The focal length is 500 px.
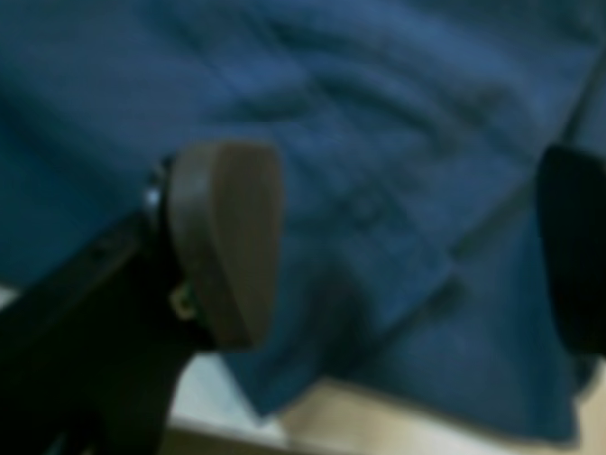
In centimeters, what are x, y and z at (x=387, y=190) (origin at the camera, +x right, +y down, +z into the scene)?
(2.8, -1.2, 15.9)

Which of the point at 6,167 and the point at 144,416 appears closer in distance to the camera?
the point at 144,416

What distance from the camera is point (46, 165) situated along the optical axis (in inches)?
6.33

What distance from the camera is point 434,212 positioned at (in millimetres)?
159

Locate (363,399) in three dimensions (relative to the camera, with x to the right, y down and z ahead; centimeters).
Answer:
(2.1, 5.7, 16.6)

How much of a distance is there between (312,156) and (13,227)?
87 millimetres

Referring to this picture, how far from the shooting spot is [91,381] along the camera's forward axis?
0.237 ft

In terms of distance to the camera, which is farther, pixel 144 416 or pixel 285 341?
pixel 285 341

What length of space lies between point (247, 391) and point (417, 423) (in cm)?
5.8

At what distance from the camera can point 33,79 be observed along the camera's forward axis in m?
0.156

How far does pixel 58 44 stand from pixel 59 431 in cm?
12.5

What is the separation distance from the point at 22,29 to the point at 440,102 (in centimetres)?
12.3

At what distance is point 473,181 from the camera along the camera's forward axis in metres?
0.159

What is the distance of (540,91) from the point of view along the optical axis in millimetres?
158

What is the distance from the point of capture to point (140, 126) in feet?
0.519

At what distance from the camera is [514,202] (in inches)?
6.25

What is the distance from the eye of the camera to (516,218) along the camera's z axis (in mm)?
160

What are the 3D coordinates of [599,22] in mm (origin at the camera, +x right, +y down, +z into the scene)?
(107, -75, 160)

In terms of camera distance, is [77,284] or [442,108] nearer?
[77,284]

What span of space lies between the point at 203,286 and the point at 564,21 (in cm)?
15.6

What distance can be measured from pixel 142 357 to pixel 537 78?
0.149 meters
